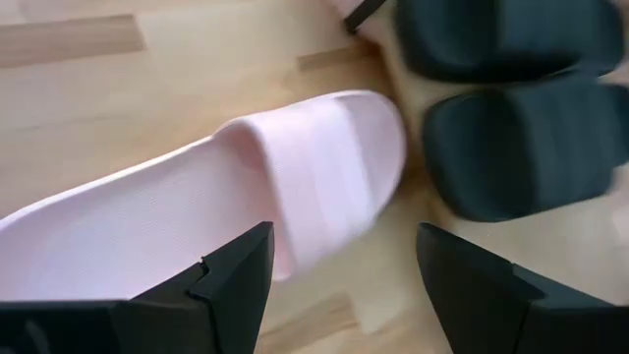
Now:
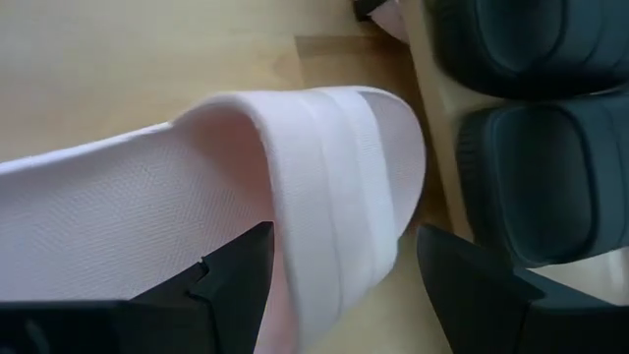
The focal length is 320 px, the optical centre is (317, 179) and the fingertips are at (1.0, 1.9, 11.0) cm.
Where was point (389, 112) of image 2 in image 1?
[366, 109]
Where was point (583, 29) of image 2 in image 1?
[517, 26]
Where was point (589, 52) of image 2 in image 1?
[527, 44]
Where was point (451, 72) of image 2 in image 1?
[418, 70]
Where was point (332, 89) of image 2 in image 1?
[317, 100]
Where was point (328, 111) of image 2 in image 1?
[309, 121]
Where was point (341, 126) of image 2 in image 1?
[319, 131]
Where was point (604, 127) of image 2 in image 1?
[543, 110]
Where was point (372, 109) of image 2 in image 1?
[348, 111]
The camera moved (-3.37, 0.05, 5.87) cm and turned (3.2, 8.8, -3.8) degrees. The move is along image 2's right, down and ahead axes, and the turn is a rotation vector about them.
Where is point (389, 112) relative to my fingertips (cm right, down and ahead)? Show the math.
Same point in image 1: (366, 109)
Lens distortion: small
Without the rotation = (366, 109) rotated by (-3.2, -8.8, 3.8) degrees = (320, 130)
Parallax in x = 320 − 389 = -69 px
Pixels from centre = 320 − 317 = 3 px
Depth = (focal length × move right − pixels from centre × move ahead) / parallax = (320 × (-3.37) − 3 × 5.87) / (-69) = (-1078.4 − 17.61) / (-69) = -1096.01 / (-69) = 15.9 cm
Right of the camera = (x − centre x) × depth / focal length = (389 − 317) × 15.9 / 320 = 3.6 cm
Down from the camera = (y − centre y) × depth / focal length = (112 − 179) × 15.9 / 320 = -3.3 cm
From the fingertips = (right, down, depth) − fingertips = (3.6, -3.3, 15.9) − (1.0, 1.9, 11.0) = (2.6, -5.2, 4.9) cm
Between the fingers? no
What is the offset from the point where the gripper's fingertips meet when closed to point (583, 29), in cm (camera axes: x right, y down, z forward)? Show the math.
Same point in image 1: (517, 26)
Lens distortion: small
Without the rotation = (517, 26) rotated by (-3.2, -8.8, 3.8) degrees = (459, 69)
Parallax in x = 459 − 583 = -124 px
Pixels from centre = 459 − 317 = 142 px
Depth = (focal length × move right − pixels from centre × move ahead) / parallax = (320 × (-3.37) − 142 × 5.87) / (-124) = (-1078.4 − 833.54) / (-124) = -1911.94 / (-124) = 15.4 cm
Right of the camera ≈ 13.0 cm
Down from the camera ≈ -7.4 cm
From the fingertips = (right, down, depth) − fingertips = (13.0, -7.4, 15.4) − (1.0, 1.9, 11.0) = (12.0, -9.3, 4.4) cm
Between the fingers? no
